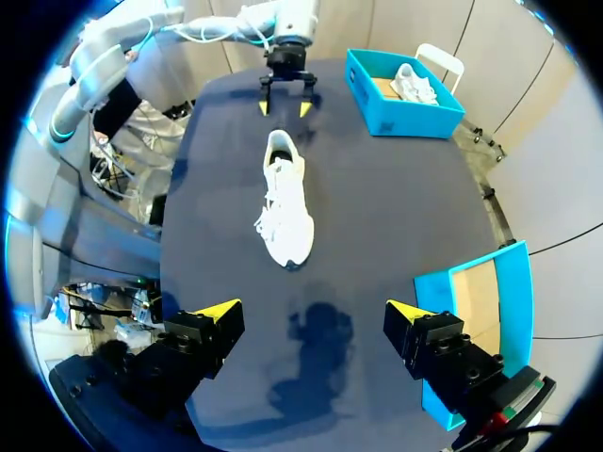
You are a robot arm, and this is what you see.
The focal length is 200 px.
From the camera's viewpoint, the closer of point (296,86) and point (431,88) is point (431,88).
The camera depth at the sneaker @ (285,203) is 0.373 metres.
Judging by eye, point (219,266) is 0.422 metres from the camera.
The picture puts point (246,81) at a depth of 0.643 metres.
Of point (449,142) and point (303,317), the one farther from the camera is point (449,142).
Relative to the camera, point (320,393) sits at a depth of 0.335 metres.
